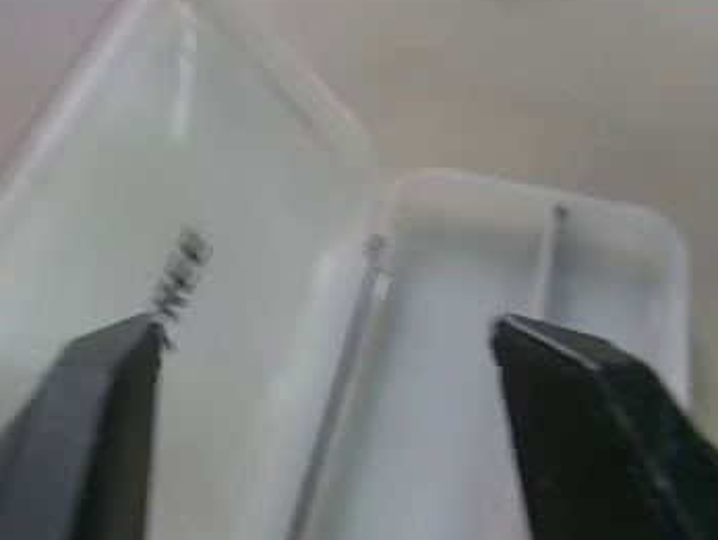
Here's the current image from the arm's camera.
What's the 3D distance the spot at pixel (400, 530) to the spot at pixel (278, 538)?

30 mm

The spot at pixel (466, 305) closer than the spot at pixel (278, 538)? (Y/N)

N

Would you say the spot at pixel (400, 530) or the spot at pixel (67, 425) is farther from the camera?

the spot at pixel (400, 530)

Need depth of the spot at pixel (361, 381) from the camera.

222 mm

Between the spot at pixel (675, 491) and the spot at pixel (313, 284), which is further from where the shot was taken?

the spot at pixel (313, 284)

